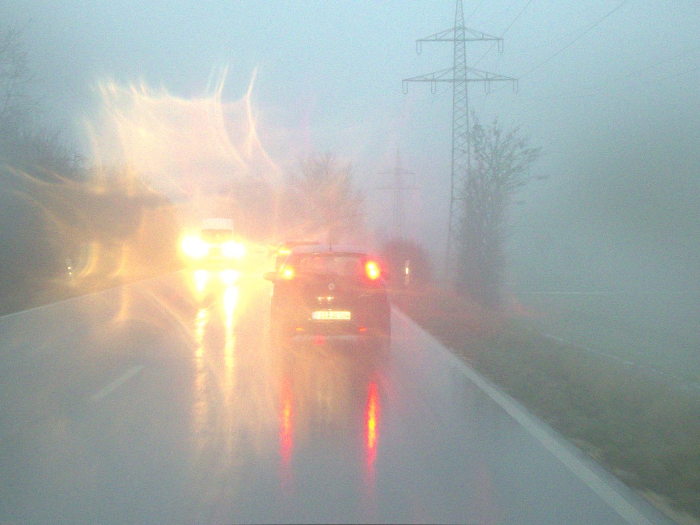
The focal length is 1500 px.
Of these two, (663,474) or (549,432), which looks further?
(549,432)

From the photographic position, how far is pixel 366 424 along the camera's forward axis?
1952cm

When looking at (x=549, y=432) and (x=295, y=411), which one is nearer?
(x=549, y=432)

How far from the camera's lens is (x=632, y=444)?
1094cm

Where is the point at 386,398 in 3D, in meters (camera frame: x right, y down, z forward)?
(0.48, 1.77, 19.59)

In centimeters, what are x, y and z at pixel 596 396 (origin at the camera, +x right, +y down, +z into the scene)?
(235, 126, 1431)

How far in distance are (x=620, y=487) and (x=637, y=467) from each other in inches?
33.6

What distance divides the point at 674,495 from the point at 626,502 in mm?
447

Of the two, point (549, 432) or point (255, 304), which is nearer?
point (549, 432)

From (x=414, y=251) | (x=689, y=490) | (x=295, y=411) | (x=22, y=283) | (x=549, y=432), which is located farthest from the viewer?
(x=22, y=283)

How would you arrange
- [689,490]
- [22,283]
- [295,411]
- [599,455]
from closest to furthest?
1. [689,490]
2. [599,455]
3. [295,411]
4. [22,283]

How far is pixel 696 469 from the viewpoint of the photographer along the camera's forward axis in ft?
32.5

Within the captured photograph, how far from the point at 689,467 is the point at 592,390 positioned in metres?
4.80

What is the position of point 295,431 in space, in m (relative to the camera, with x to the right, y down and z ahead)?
(-0.71, 2.19, 19.54)

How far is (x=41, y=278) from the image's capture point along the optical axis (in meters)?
55.3

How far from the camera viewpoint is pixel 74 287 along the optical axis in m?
41.6

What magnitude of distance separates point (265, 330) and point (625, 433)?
27.6 feet

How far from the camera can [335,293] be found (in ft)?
64.0

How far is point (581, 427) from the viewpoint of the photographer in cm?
1225

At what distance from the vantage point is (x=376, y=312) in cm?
1960

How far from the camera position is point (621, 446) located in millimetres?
11171

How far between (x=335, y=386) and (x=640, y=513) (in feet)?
36.8

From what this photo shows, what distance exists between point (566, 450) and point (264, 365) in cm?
882
